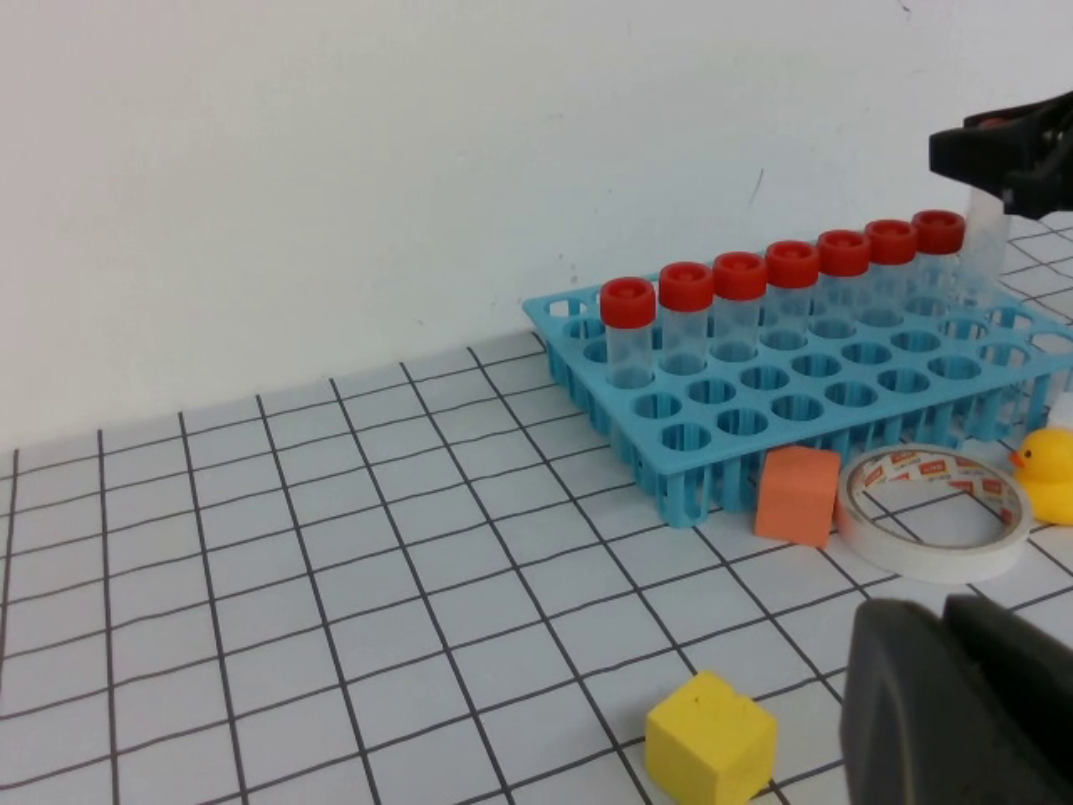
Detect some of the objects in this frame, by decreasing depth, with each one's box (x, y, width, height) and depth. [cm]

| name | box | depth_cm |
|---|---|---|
| red-capped tube | [585, 277, 72, 112] | 52.1 |
| blue test tube rack | [523, 287, 550, 240] | 50.8 |
| orange block | [754, 446, 86, 101] | 48.9 |
| white tape roll | [837, 444, 194, 140] | 48.7 |
| yellow cube | [645, 673, 133, 132] | 35.8 |

